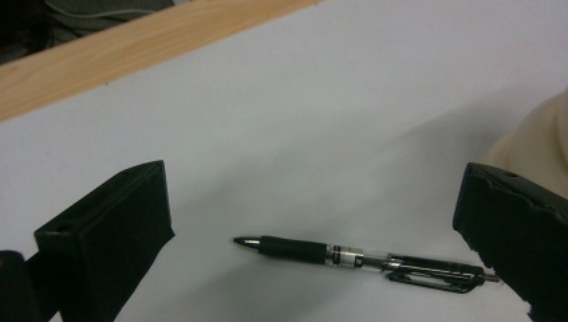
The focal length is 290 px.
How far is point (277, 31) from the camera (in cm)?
26.1
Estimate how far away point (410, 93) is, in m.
0.224
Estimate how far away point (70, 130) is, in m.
0.221
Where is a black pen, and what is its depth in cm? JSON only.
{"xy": [365, 262], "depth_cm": 16.6}
